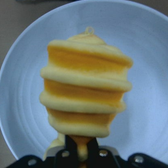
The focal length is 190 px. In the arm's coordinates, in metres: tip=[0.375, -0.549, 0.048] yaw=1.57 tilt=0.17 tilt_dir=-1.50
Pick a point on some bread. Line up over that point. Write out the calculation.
Bread: pixel (84, 94)
Where the gripper would land: (83, 118)
Error right in the image ~ 0.008 m
Error up in the image ~ 0.049 m
Image right, in the arm's axes = (cos(yaw), sin(yaw)) = (cos(1.57), sin(1.57)) = (0.001, 1.000)
Image up, in the arm's axes = (-sin(yaw), cos(yaw)) = (-1.000, 0.001)
Move = error right * image right + error up * image up = 0.008 * (0.001, 1.000) + 0.049 * (-1.000, 0.001) = (-0.049, 0.008) m
Target = tip + move = (0.375, -0.549) + (-0.049, 0.008) = (0.326, -0.541) m
Length of the move = sqrt((-0.049)**2 + 0.008**2) = 0.050 m
Lined up already (within 0.02 m)? 0.050 >= 0.02, so no
